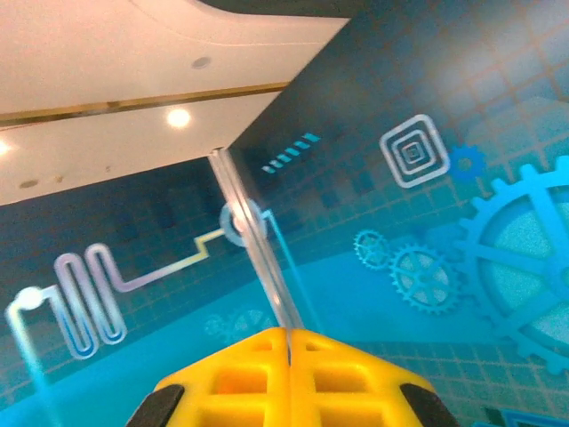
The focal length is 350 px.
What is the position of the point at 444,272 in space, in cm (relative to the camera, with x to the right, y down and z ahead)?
(24.4, 8.6, 53.4)

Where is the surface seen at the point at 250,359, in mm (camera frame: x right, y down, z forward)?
(-7, 30, 73)

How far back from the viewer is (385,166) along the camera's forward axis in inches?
21.87

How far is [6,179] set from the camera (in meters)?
2.208

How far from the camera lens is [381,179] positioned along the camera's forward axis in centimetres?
56.8

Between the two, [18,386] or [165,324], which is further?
[165,324]

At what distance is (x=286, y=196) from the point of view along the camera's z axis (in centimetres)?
76.9

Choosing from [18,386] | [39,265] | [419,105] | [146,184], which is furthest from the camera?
[146,184]

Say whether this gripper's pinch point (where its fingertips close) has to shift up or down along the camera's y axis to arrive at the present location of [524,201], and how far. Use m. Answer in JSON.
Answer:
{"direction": "up", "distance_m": 0.054}

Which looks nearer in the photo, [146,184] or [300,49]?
[146,184]

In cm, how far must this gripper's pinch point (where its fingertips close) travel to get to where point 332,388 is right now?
2.1

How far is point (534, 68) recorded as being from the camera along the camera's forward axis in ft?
1.219

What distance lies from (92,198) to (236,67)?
2.345 meters

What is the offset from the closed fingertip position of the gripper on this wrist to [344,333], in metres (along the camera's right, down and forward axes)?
(0.127, 0.219, 0.667)

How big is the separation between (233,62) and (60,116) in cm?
126.6

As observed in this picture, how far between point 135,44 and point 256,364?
230.6cm

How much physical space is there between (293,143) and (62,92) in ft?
6.847

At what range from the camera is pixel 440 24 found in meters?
0.427

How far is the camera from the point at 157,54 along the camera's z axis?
2152mm

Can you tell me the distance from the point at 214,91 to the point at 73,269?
2.631 m

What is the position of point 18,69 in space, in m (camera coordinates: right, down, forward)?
(-1.383, -0.761, 1.782)

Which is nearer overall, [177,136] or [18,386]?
[18,386]

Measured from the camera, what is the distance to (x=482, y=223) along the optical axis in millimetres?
468

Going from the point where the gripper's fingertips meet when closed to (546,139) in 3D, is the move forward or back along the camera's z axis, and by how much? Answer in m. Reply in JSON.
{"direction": "forward", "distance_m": 0.291}

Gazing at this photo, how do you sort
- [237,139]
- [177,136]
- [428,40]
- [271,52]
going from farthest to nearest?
[177,136], [271,52], [237,139], [428,40]

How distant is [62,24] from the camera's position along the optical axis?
1616 mm

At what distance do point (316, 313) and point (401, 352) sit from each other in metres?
0.220
